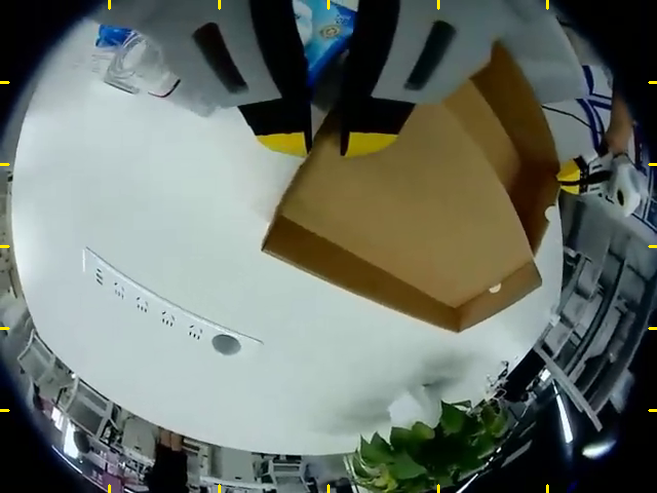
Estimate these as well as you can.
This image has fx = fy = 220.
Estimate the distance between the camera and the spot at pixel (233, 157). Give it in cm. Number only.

16.9

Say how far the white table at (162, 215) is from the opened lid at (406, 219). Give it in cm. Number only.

23.5

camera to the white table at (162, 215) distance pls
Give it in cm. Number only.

17.1

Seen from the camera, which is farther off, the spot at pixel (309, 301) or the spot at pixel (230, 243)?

spot at pixel (309, 301)

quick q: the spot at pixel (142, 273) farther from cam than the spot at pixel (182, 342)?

no

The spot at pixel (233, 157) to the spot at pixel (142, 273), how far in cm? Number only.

17.6

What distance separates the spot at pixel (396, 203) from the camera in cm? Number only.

16.7

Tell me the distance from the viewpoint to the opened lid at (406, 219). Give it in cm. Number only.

17.8

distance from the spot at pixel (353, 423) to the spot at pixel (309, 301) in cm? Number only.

47.3

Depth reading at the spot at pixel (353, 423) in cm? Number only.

45.0

